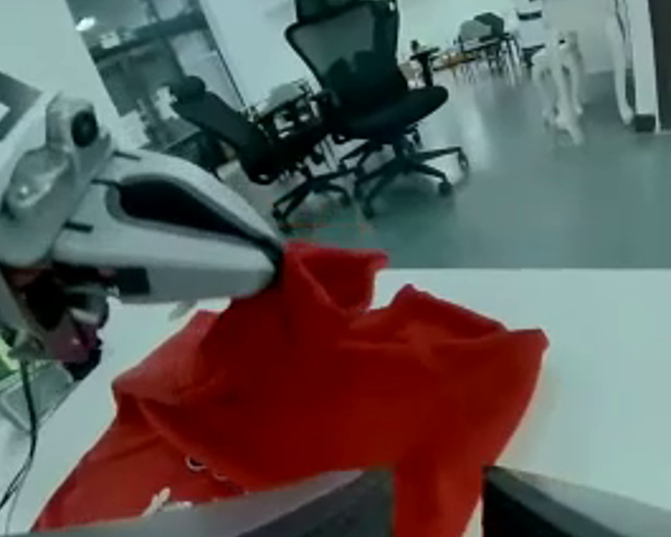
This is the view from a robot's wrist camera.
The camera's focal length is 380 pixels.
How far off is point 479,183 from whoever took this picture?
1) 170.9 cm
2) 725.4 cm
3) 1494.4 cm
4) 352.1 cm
1)

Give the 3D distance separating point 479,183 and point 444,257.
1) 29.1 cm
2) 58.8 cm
2)

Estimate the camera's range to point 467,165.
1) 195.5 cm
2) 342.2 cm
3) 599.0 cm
1)

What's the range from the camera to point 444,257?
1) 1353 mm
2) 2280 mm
1)

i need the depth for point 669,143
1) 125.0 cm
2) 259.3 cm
1)

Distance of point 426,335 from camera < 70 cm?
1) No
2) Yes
2)

